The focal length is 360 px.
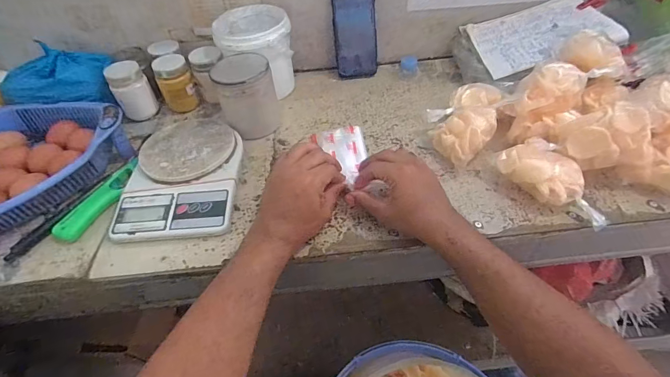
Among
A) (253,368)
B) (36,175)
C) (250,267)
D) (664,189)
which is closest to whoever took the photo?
(250,267)

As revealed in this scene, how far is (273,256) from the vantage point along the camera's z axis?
0.38 metres

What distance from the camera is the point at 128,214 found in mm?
459

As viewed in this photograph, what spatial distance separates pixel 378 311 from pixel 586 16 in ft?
2.19

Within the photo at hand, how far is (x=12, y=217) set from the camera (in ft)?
1.52

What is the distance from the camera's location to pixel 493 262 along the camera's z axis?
365 millimetres

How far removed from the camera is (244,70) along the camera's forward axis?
0.53m

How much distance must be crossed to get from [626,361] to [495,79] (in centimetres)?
44.0

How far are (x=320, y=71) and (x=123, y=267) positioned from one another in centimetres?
48.7

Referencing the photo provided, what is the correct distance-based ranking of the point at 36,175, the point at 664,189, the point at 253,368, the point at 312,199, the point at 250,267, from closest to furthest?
the point at 250,267, the point at 312,199, the point at 664,189, the point at 36,175, the point at 253,368

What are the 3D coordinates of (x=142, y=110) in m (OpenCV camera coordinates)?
(-0.327, -0.132, 0.611)

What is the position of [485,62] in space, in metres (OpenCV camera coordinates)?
(0.256, -0.215, 0.613)

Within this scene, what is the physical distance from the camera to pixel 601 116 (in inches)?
16.77

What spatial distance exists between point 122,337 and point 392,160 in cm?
61.3

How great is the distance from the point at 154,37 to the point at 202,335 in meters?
0.56

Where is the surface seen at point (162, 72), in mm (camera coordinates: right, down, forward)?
(-280, -187, 584)

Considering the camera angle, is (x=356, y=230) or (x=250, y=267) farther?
(x=356, y=230)

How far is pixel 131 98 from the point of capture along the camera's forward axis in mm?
591

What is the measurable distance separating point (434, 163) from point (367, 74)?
0.25 metres

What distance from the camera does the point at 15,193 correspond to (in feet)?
1.53

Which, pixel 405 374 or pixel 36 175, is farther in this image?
pixel 405 374

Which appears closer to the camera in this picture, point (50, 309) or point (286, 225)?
point (286, 225)

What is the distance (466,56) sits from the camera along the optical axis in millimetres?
630
